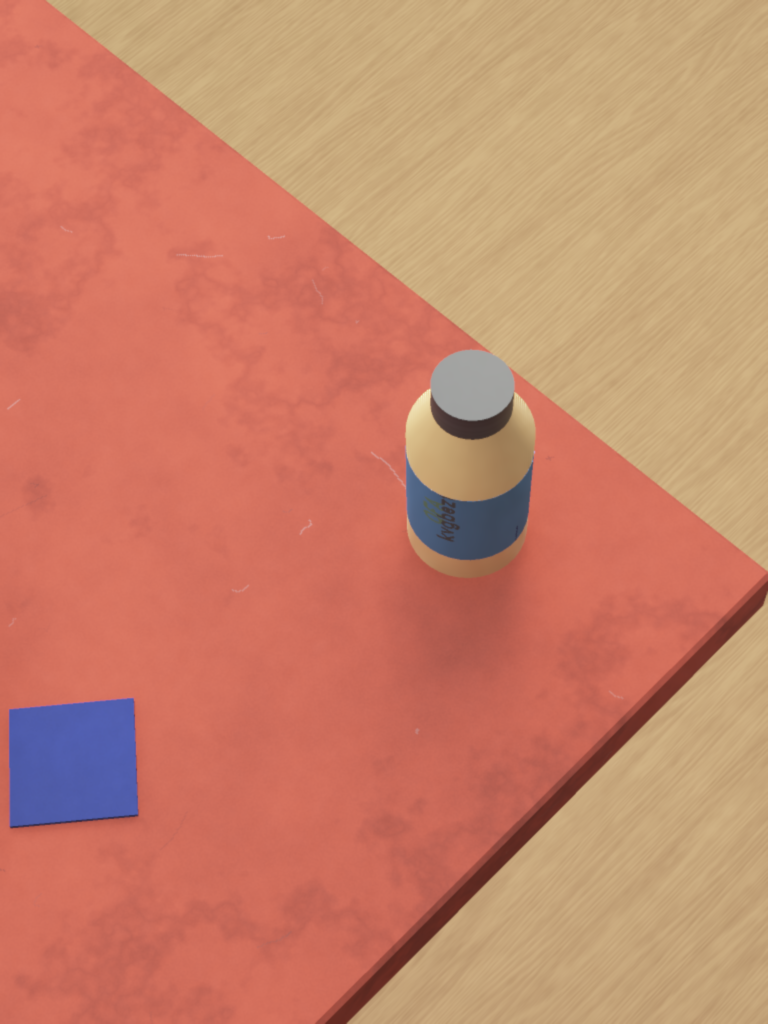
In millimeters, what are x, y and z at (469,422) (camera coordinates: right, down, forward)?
(30, -32, 720)

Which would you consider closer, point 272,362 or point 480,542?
point 480,542

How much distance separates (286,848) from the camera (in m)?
0.750

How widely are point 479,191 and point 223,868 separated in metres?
1.234

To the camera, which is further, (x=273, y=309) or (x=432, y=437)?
(x=273, y=309)

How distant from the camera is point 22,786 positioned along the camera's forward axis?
762 millimetres

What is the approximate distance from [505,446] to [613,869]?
35.21 inches

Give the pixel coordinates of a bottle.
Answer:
[469, 467]

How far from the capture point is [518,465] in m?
0.745

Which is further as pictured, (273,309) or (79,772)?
(273,309)

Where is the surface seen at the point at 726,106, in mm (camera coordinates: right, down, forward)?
(325, -385, 1940)

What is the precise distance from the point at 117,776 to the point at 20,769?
37 millimetres

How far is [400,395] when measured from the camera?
2.777 ft

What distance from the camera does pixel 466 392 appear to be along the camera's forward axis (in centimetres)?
72.5

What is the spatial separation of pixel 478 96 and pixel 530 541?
121.0 cm

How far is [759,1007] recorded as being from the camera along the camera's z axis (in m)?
1.516

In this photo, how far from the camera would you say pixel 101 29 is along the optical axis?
2.000 m

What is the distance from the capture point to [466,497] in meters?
0.749
